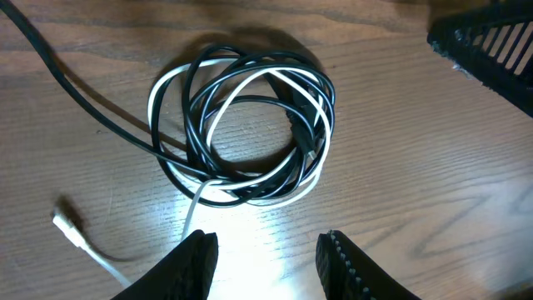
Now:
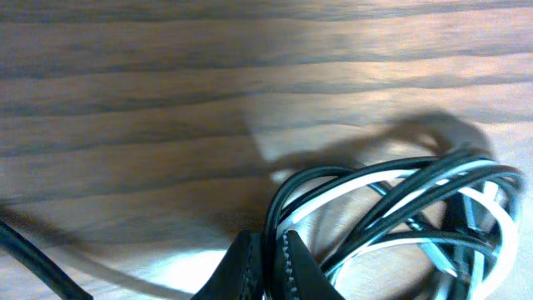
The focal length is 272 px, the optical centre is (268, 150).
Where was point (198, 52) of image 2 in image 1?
out of view
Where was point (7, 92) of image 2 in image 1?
out of view
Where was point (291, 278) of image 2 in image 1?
on the gripper
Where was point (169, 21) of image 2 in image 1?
out of view
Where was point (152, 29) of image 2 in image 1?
out of view
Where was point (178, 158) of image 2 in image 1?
[144, 14]
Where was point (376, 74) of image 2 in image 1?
out of view
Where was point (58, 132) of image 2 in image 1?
out of view
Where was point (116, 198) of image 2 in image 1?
[111, 32]
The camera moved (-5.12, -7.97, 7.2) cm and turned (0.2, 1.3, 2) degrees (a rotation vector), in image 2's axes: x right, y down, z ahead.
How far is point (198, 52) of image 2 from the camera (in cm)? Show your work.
Match in image 1: out of view, so can't triangulate
Depth ~ 7.8 cm
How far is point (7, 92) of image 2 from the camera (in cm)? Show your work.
Match in image 1: out of view, so can't triangulate
Depth ~ 6.7 cm
